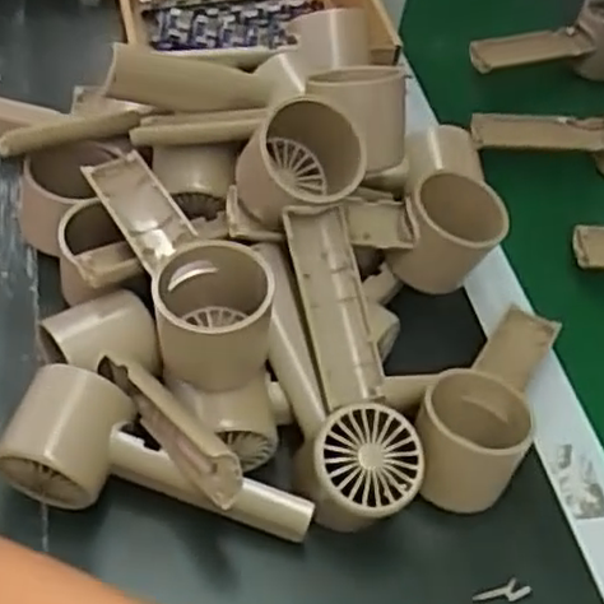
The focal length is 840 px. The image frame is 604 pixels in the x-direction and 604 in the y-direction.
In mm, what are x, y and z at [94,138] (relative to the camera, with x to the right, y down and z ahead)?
(-129, -102, 519)

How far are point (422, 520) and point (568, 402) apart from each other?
127 millimetres

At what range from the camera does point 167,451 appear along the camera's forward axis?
1.354 feet

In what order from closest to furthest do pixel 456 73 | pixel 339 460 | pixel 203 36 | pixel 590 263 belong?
pixel 339 460 → pixel 590 263 → pixel 203 36 → pixel 456 73

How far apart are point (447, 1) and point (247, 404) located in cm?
78.0

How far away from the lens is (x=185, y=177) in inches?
19.56

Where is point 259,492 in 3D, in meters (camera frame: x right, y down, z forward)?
(-0.021, 0.094, 0.417)

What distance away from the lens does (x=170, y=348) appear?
17.30 inches

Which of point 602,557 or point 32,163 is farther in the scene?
point 32,163

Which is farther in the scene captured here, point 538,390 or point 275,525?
point 538,390

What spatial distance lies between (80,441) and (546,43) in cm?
53.0

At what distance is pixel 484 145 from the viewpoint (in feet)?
2.047

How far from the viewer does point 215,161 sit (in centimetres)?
49.8

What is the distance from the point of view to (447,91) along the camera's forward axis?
83.3cm

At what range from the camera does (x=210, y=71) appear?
495 mm

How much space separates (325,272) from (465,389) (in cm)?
9.9

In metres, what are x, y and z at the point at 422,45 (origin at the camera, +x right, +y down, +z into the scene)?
(0.115, -0.245, 0.805)

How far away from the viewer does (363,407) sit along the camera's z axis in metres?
0.419

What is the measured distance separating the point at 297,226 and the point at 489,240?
115 mm

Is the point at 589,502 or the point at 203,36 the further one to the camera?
the point at 203,36

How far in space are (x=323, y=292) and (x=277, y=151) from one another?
89 mm

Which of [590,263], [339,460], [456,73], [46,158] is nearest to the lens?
[339,460]

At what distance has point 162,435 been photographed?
418 mm
